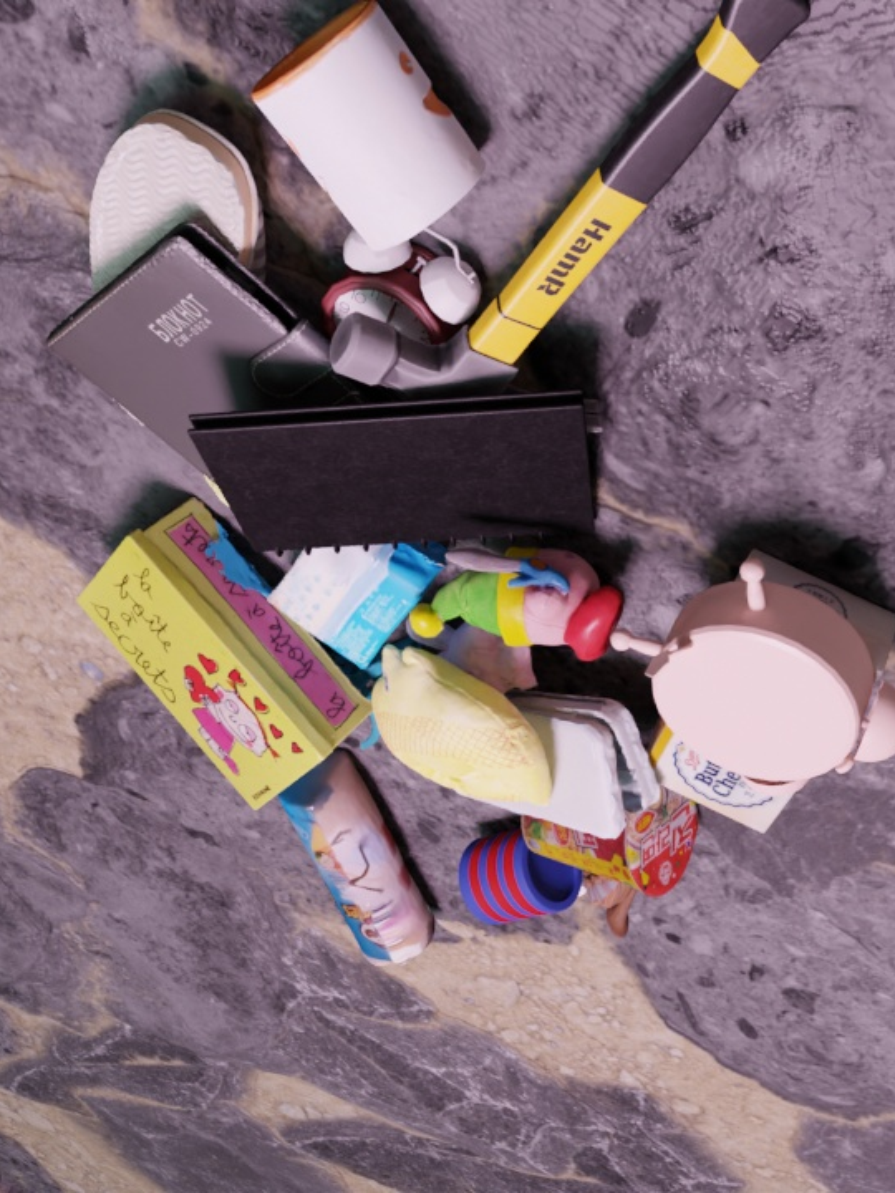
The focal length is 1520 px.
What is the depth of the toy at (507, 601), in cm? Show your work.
Endpoints: (414, 606), (613, 633)
Physical size: about 13.5 cm
Size in the image = sqrt((613 - 414)^2 + (633 - 606)^2) = 201 px
Distance from the camera = focal length * physical size / size in the image = 1520 * 13.5 / 201 = 102.1 cm
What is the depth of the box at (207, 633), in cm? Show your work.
Endpoints: (126, 535), (317, 767)
Physical size: about 23.1 cm
Size in the image = sqrt((317 - 126)^2 + (767 - 535)^2) = 301 px
Distance from the camera = focal length * physical size / size in the image = 1520 * 23.1 / 301 = 116.7 cm
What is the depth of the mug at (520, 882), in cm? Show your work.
Endpoints: (458, 875), (584, 875)
Physical size: about 10.7 cm
Size in the image = 584 - 458 = 126 px
Distance from the camera = focal length * physical size / size in the image = 1520 * 10.7 / 126 = 129.1 cm
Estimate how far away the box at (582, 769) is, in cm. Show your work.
Endpoints: (491, 803), (655, 803)
Physical size: about 12.4 cm
Size in the image = 655 - 491 = 164 px
Distance from the camera = focal length * physical size / size in the image = 1520 * 12.4 / 164 = 114.9 cm
